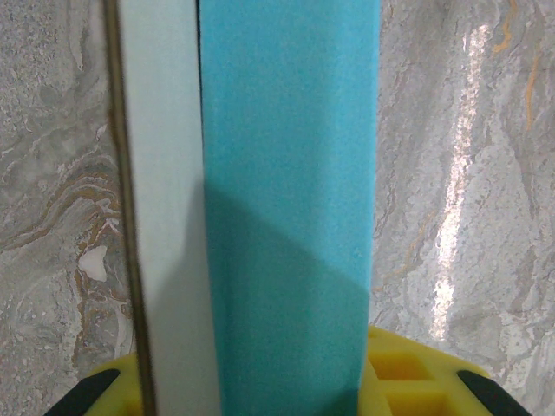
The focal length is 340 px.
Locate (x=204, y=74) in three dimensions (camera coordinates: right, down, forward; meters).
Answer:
(-0.012, -0.022, 0.054)

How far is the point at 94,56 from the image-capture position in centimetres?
18.3

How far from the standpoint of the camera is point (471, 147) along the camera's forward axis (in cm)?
17.2

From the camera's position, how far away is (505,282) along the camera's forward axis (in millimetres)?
179

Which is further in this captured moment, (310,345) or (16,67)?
(16,67)

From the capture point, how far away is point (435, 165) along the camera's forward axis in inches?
6.88

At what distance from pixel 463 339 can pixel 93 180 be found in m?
0.23

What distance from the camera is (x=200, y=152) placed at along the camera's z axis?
0.05 m

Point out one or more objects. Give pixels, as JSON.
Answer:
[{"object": "pale strip", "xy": [165, 217]}]

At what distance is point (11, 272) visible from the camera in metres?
0.20

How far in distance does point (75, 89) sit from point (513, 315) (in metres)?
0.27

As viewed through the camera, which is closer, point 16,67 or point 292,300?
point 292,300

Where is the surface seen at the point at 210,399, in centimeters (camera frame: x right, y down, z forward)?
(-1.2, 3.1, 5.5)

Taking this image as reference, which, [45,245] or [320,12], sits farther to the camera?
[45,245]

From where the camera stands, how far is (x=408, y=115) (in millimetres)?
173

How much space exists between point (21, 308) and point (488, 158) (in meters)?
0.28

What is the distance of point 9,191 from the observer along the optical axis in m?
0.20

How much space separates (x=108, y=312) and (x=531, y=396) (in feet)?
0.80
